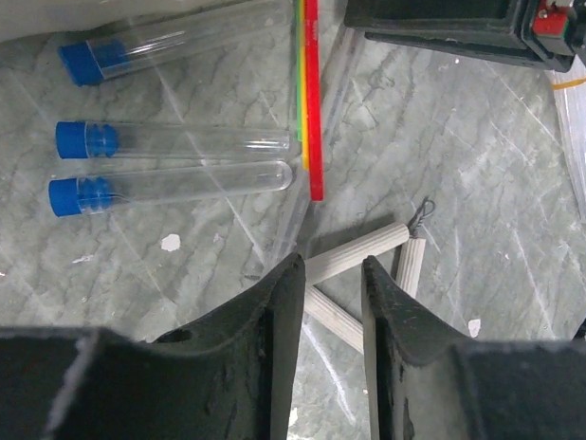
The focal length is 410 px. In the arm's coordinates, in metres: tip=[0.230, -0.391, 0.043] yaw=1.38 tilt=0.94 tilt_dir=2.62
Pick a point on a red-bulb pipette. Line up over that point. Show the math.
Red-bulb pipette: at (314, 98)
Spot straight below the gripper: (303, 252)
Offset right in the image ≈ 0.001 m
Offset up in the image ≈ 0.065 m
Image right, in the arm's axes = (cos(yaw), sin(yaw)) = (cos(1.38), sin(1.38)) = (0.190, 0.982)
Image up, in the arm's axes = (-sin(yaw), cos(yaw)) = (-0.982, 0.190)
Move = offset right · image right + offset up · image up = 0.001 · (0.190, 0.982) + 0.065 · (-0.982, 0.190) = (-0.064, 0.013) m
Goal = tip + move = (0.230, -0.391) + (-0.064, 0.013) = (0.166, -0.378) m
Distance to move = √((-0.064)² + 0.013²) = 0.065 m
Already lined up (within 0.02 m)? 0.065 ≥ 0.02, so no
